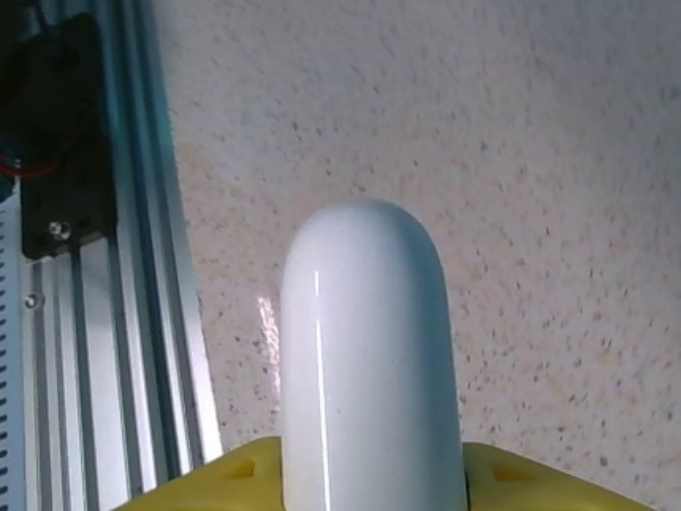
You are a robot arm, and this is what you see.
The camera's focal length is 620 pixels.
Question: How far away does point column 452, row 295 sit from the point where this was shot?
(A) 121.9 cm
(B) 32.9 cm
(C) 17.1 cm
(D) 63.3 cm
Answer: (B) 32.9 cm

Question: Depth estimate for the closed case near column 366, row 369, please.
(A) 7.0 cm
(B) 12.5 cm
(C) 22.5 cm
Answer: (A) 7.0 cm

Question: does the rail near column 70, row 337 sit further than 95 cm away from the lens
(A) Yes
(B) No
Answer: (B) No

